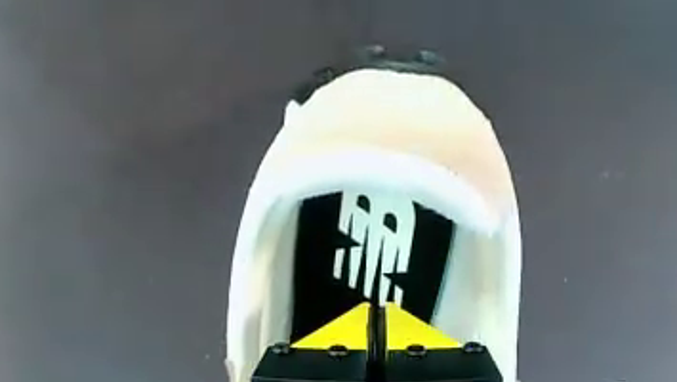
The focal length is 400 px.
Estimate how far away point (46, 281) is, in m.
0.199
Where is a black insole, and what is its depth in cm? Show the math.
Location: (361, 253)
Edge pixels: (294, 264), (443, 272)
Size in the image = sqrt((443 - 294)**2 + (272 - 264)**2) = 149 px
Real size ~ 5.5 cm
Distance from the camera = focal length * real size / size in the image = 400 * 5.5 / 149 = 14.8 cm
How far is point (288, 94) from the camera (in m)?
0.185
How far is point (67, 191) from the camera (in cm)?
19.2
